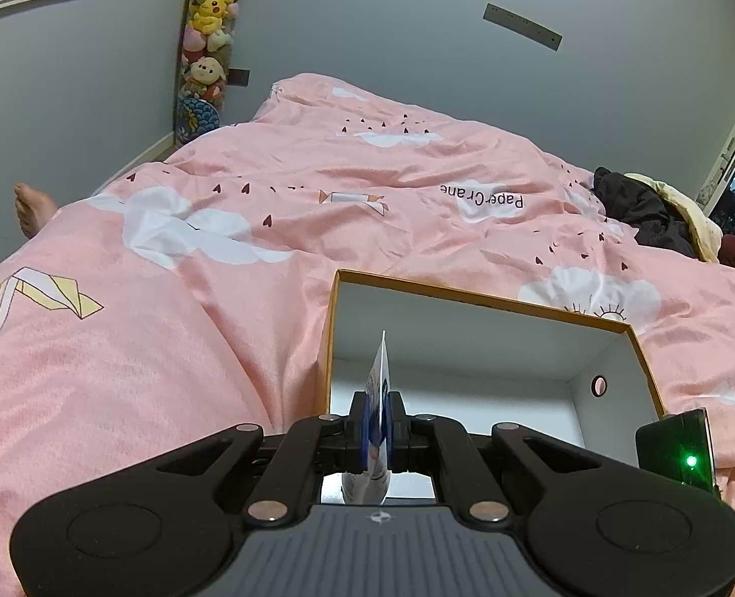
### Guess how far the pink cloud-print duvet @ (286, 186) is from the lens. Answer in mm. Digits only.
494

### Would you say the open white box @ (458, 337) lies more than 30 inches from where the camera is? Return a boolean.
false

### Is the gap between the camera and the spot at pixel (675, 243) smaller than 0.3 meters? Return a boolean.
false

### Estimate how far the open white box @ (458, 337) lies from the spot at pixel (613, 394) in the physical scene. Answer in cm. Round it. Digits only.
18

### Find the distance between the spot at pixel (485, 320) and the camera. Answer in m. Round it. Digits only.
0.31

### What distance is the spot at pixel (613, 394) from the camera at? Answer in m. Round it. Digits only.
0.32

